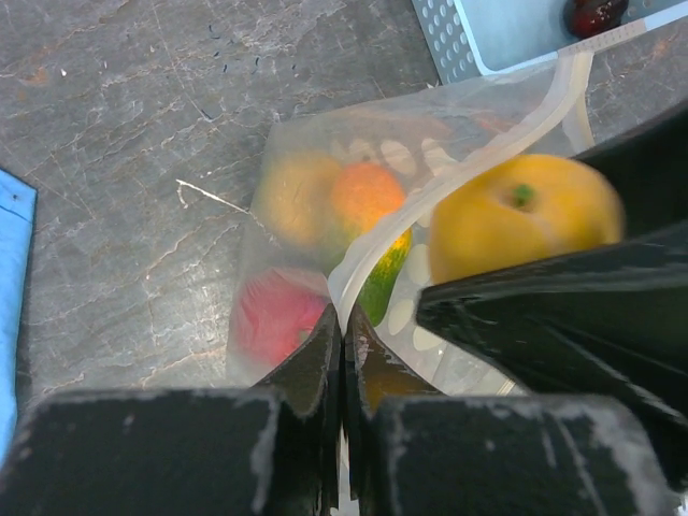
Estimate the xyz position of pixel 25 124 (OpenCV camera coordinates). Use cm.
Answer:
(-26.3, -10.8, 33.6)

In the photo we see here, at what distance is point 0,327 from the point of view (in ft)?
1.054

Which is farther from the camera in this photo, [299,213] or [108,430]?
[299,213]

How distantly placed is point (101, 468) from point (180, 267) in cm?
35.5

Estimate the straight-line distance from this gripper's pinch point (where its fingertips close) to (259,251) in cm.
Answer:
23.3

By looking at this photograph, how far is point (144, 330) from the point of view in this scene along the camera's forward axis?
35.9 centimetres

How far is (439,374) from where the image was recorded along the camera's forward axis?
0.393 meters

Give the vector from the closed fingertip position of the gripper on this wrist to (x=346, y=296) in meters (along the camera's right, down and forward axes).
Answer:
(0.001, -0.006, -0.011)

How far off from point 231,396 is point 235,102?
367 mm

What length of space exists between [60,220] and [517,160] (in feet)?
1.180

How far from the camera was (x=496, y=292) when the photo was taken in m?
0.113

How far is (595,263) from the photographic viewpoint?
0.306ft

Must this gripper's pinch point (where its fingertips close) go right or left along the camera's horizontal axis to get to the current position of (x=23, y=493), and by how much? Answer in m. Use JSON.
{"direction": "left", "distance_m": 0.020}

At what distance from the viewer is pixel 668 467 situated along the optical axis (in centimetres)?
10.0

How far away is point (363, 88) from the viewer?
375 mm

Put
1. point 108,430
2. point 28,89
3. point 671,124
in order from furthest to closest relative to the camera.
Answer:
point 28,89 > point 671,124 > point 108,430

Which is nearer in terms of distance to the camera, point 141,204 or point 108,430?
point 108,430

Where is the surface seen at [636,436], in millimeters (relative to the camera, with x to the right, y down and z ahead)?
(22, 14, 31)

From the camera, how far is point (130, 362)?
0.359 metres

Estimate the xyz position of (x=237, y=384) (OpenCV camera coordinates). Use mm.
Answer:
(-100, 112, 370)

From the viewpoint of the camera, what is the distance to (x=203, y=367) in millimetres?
368

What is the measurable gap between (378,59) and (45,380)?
399mm

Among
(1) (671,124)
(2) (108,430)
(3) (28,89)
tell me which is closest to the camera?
(2) (108,430)

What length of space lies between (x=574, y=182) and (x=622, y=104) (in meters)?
0.373

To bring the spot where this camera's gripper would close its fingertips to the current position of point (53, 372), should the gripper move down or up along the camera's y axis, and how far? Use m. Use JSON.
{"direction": "down", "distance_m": 0.078}

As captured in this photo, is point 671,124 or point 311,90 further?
point 311,90

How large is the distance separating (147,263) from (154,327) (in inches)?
2.17
